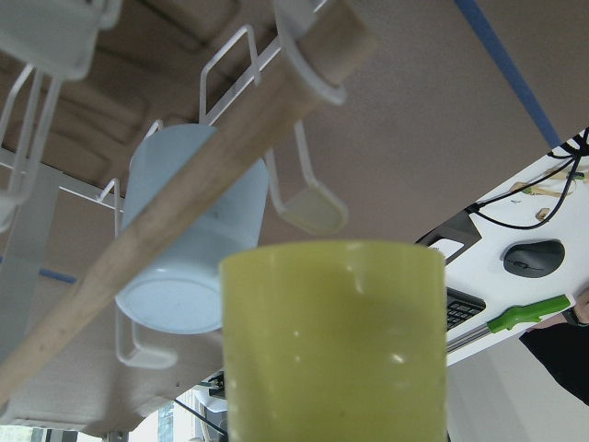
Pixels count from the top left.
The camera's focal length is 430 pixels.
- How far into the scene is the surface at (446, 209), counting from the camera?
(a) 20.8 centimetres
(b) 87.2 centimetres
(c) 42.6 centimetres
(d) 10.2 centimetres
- c
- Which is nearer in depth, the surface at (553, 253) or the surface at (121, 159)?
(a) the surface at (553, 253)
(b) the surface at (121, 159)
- b
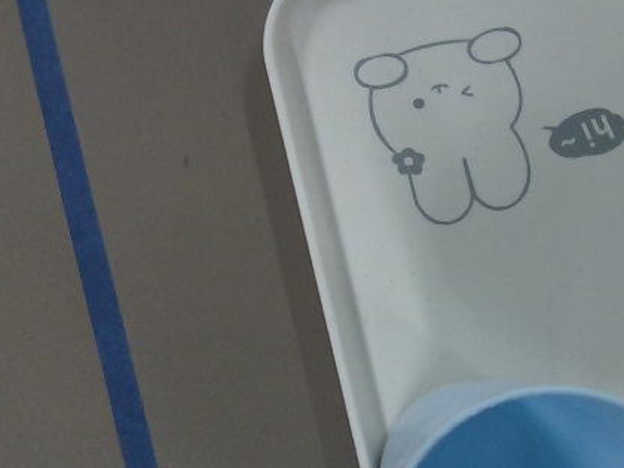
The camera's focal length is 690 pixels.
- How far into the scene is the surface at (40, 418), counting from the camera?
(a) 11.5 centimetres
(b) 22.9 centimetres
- b
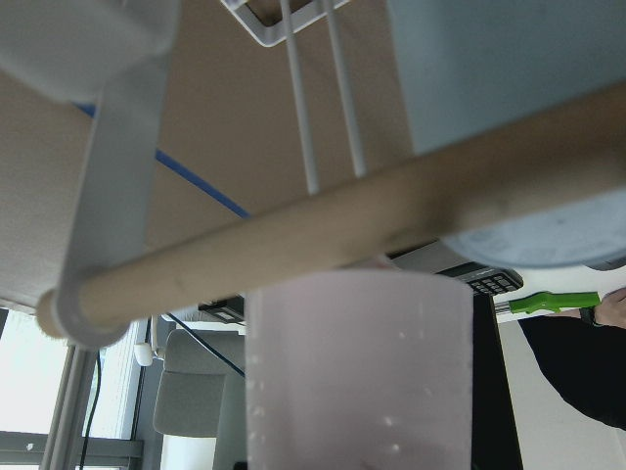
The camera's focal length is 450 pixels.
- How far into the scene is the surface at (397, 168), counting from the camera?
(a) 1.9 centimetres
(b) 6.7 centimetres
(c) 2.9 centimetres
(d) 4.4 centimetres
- b
